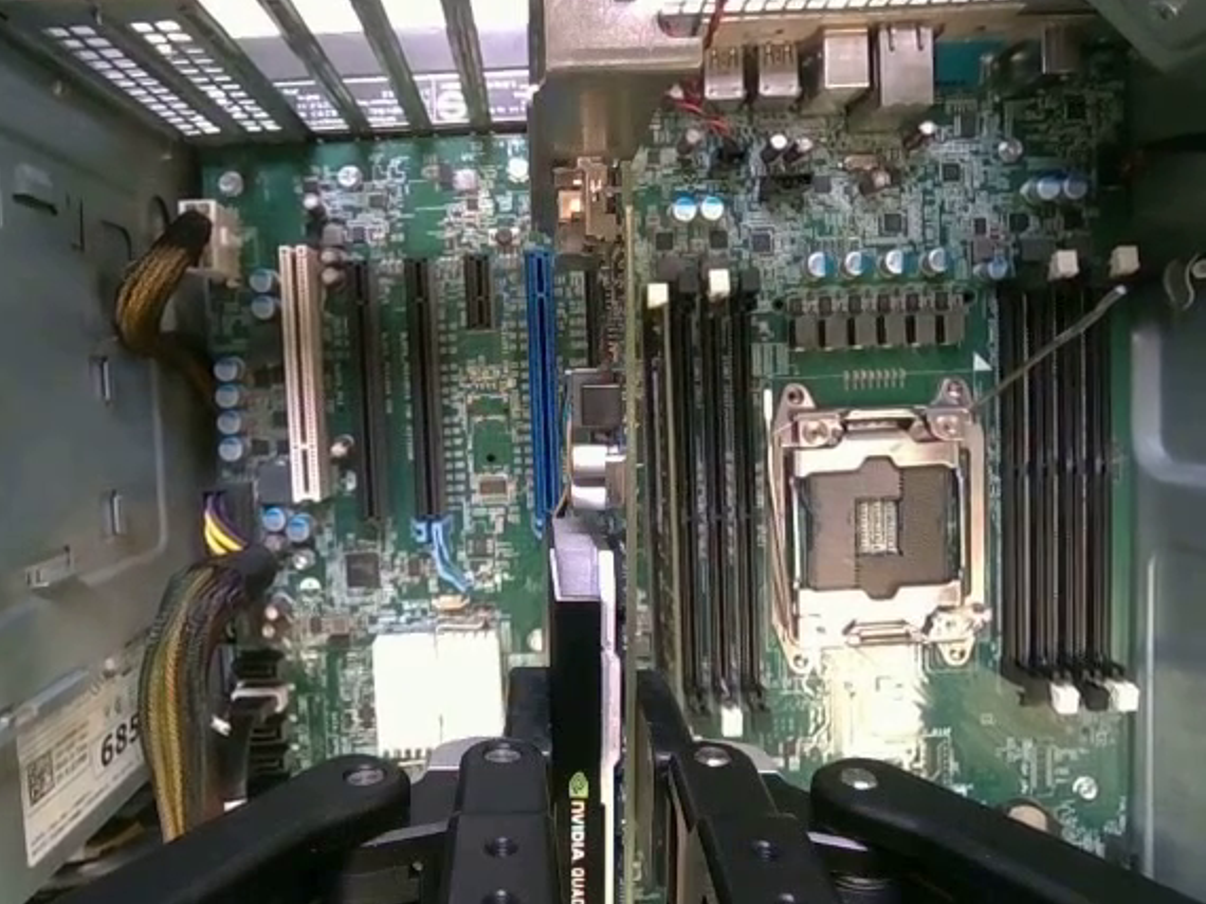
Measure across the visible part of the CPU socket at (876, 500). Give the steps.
Real size ≈ 8.2 cm
Edges: (873, 409), (881, 641)
Size in pixels = √((881 − 873)² + (641 − 409)²) = 232 px
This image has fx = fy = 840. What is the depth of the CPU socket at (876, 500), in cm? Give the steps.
Distance = focal length × real size / size in pixels = 840 × 8.2 / 232 = 29.7 cm
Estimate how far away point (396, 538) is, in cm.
29.4
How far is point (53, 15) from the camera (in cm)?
18.6
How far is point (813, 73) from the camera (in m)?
0.266
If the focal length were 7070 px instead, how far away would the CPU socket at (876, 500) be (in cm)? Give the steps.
Distance = focal length × real size / size in pixels = 7070 × 8.2 / 232 = 249.9 cm
